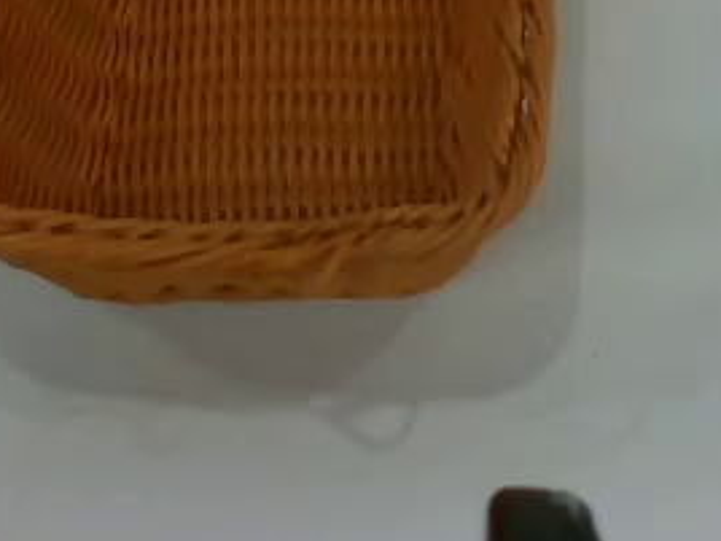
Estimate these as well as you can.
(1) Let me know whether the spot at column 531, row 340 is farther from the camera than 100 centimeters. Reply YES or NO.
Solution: NO.
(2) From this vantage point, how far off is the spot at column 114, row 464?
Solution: That's 50.4 centimeters.
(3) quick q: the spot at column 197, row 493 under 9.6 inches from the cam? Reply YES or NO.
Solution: NO.
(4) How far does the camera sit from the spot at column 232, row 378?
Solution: Its depth is about 51.2 centimeters.
